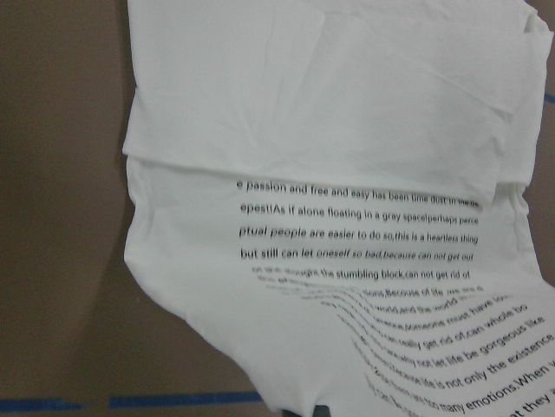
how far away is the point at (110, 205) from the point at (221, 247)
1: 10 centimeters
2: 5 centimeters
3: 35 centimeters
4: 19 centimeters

1: 10 centimeters

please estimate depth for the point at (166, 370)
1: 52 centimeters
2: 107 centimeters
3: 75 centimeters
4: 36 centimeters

4: 36 centimeters

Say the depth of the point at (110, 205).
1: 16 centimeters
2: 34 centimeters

2: 34 centimeters

